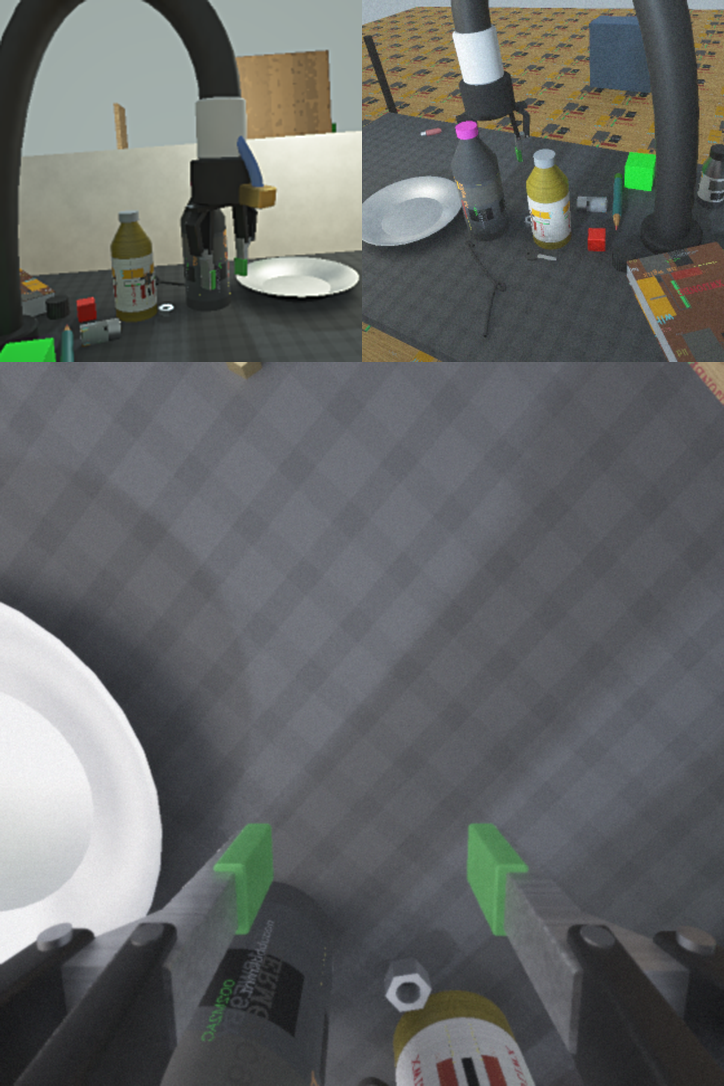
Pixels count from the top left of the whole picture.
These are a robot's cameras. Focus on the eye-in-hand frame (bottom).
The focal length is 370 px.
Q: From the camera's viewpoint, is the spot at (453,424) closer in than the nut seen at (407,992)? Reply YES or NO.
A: YES
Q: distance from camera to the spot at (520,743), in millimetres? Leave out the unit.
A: 170
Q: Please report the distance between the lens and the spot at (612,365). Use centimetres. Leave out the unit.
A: 14.6
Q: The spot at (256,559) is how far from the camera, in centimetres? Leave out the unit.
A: 15.6
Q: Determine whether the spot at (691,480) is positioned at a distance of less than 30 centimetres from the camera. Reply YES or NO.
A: YES
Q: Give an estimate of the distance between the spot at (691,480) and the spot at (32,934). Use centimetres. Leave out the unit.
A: 34.9
